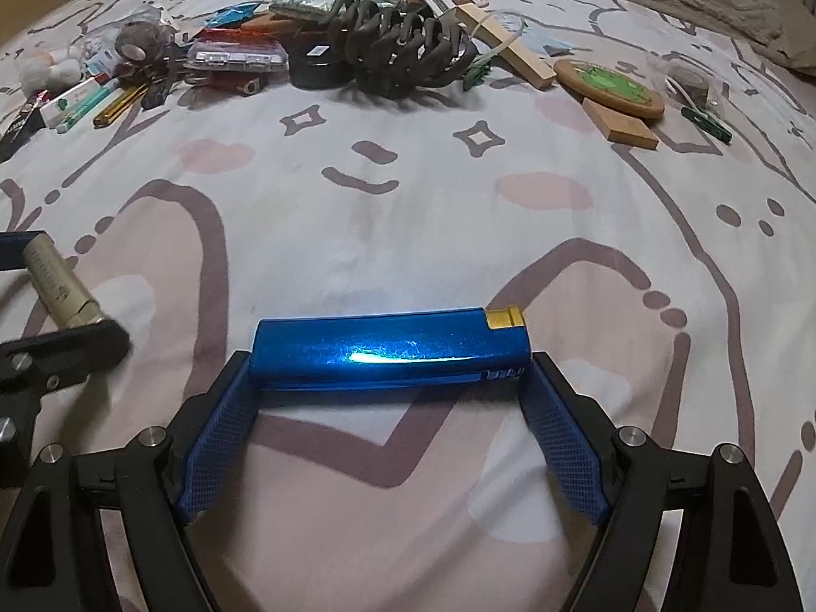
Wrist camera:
To shift a digital zoom from framing the shiny blue lighter to framing the round cork lid, which horizontal direction must the view pan in the image, left or right?
Right
Nudge the round cork lid a little rightward in the picture: are the shiny blue lighter and the round cork lid then further apart or closer together?
Further apart
To centre the wooden board near (x=617, y=126) in the photo, should the camera be panned right or left?
Right
Scanning upward from the bottom edge of the image, which of the round cork lid or the shiny blue lighter do you hit first?
The shiny blue lighter
With x growing to the right, is centre_x minus the wooden board near (x=617, y=126)'s x greater than zero?
No
In a re-render with exponential distance fog, which would show weaker contrast, the shiny blue lighter or the round cork lid?
The round cork lid
